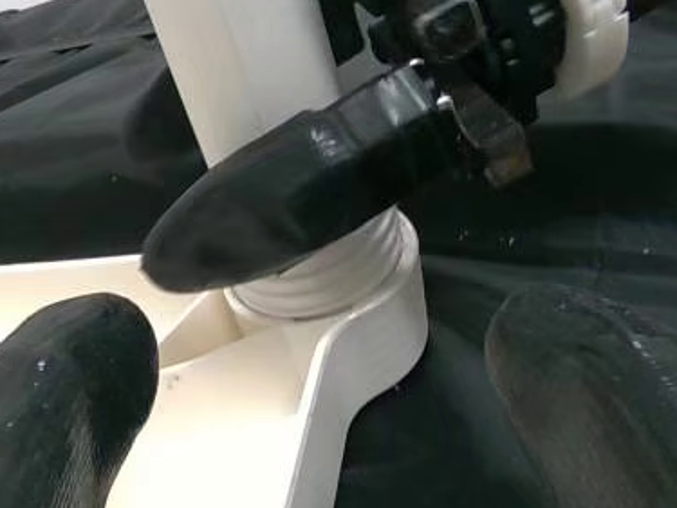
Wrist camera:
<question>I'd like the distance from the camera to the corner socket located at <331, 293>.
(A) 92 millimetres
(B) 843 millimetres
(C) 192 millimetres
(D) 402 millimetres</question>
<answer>C</answer>
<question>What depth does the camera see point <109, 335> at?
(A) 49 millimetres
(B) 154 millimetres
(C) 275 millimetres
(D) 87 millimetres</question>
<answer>D</answer>
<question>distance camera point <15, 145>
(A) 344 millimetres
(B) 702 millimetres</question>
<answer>A</answer>
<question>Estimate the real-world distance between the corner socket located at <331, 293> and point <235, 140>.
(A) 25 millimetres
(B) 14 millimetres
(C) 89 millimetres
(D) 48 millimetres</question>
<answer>D</answer>
